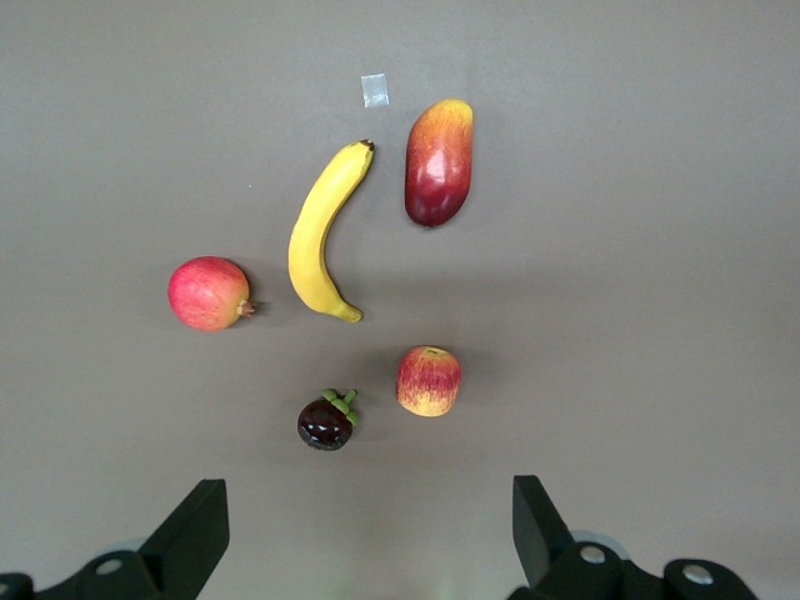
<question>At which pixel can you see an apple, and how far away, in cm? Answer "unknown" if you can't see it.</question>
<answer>(x=429, y=380), 49.6cm</answer>
